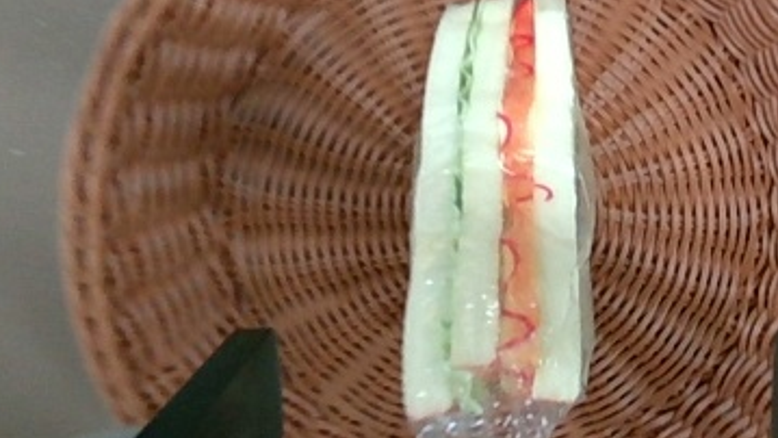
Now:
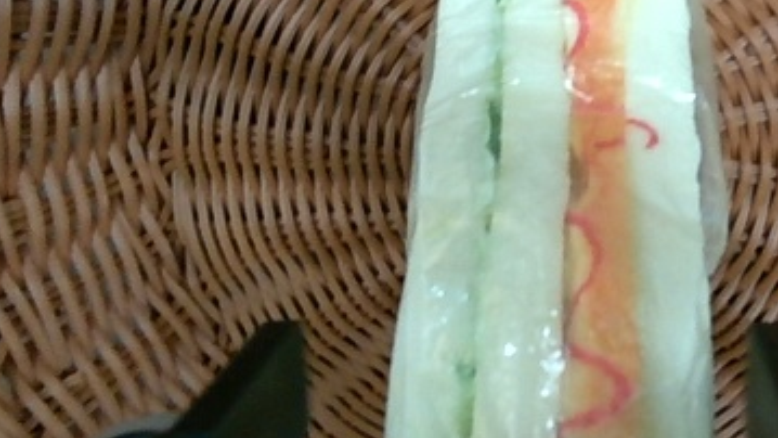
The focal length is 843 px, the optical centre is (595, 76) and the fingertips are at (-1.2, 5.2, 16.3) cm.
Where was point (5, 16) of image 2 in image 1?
[139, 130]
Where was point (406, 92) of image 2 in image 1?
[397, 170]
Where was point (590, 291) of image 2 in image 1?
[513, 279]
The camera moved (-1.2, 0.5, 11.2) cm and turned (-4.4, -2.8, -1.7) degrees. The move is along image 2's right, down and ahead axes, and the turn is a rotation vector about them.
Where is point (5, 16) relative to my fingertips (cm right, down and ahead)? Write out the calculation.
Match in image 1: (139, 130)
Lens distortion: small
Without the rotation = (139, 130) rotated by (4.4, 2.8, 1.7) degrees = (191, 52)
Parallax in x = 191 - 5 = 186 px
Pixels from centre = 191 - 595 = -404 px
Depth = (focal length * move right - pixels from centre * move ahead) / parallax = (843 * (-1.2) - (-404) * 11.2) / 186 = (-1011.6 - (-4524.8)) / 186 = 3513.2 / 186 = 18.9 cm
Right of the camera ≈ -13.4 cm
Down from the camera ≈ -1.4 cm
From the fingertips = (right, down, depth) - fingertips = (-13.4, -1.4, 18.9) - (-1.2, 5.2, 16.3) = (-12.2, -6.6, 2.6) cm
Between the fingers? no
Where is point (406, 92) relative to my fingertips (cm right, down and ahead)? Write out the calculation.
Match in image 1: (397, 170)
Lens distortion: small
Without the rotation = (397, 170) rotated by (4.4, 2.8, 1.7) degrees = (439, 99)
Parallax in x = 439 - 406 = 33 px
Pixels from centre = 439 - 595 = -156 px
Depth = (focal length * move right - pixels from centre * move ahead) / parallax = (843 * (-1.2) - (-156) * 11.2) / 33 = (-1011.6 - (-1747.2)) / 33 = 735.6 / 33 = 22.3 cm
Right of the camera = (x - centre x) * depth / focal length = (406 - 595) * 22.3 / 843 = -5.0 cm
Down from the camera = (y - centre y) * depth / focal length = (92 - 76) * 22.3 / 843 = 0.4 cm
From the fingertips = (right, down, depth) - fingertips = (-5.0, 0.4, 22.3) - (-1.2, 5.2, 16.3) = (-3.8, -4.8, 6.0) cm
Between the fingers? no
